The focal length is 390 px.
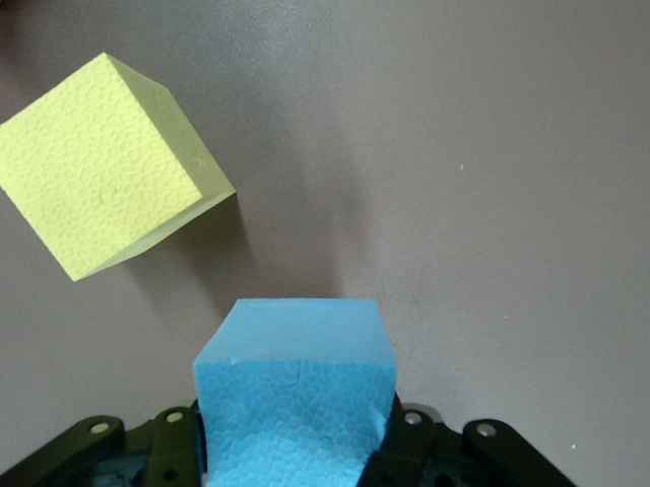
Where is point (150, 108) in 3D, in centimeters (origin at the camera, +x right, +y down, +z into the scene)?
(-6.8, -5.3, 14.9)

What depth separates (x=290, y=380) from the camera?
115 millimetres

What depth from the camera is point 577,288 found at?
0.223m

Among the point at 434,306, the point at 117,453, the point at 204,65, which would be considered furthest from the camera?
the point at 434,306

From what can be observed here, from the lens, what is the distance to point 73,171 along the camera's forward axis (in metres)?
0.142

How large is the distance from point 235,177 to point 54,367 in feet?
0.490

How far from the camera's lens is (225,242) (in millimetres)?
211

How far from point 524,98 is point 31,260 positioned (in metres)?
0.274

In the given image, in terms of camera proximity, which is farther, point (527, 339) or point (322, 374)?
point (527, 339)

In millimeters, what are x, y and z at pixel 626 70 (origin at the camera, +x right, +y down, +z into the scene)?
(155, -92, 203)

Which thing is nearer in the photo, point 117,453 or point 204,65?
point 117,453

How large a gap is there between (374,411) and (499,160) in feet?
0.502

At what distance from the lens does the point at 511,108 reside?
0.204 m

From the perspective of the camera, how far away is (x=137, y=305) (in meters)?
0.215

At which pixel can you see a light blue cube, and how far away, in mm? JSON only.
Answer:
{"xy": [295, 391], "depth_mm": 115}

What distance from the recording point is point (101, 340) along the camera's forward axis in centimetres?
21.8

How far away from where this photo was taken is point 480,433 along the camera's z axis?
10.5 cm

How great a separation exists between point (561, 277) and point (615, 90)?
0.336 ft
